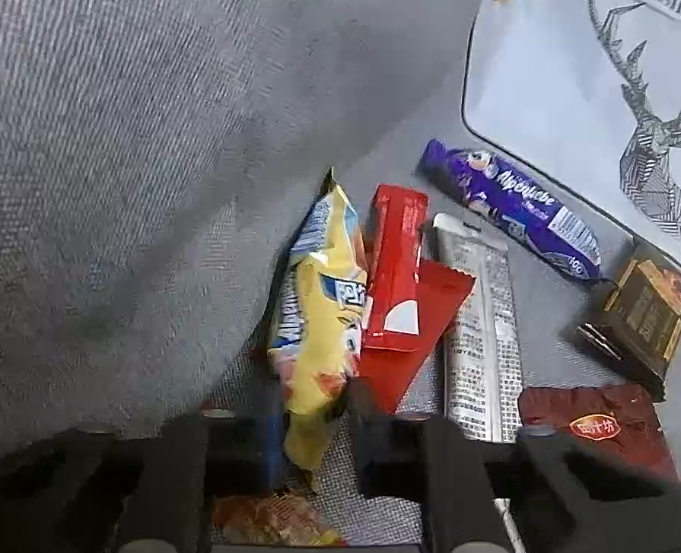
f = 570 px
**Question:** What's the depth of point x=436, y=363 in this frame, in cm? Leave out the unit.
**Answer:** 21.6

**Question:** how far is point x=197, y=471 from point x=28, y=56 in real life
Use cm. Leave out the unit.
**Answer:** 6.6

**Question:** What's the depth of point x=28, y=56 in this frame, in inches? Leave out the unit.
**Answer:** 2.6

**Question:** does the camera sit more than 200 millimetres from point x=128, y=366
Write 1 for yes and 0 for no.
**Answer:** 0

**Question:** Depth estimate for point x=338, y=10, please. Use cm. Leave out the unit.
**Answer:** 13.4

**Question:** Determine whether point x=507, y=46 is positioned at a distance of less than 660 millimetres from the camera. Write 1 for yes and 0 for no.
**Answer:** 1

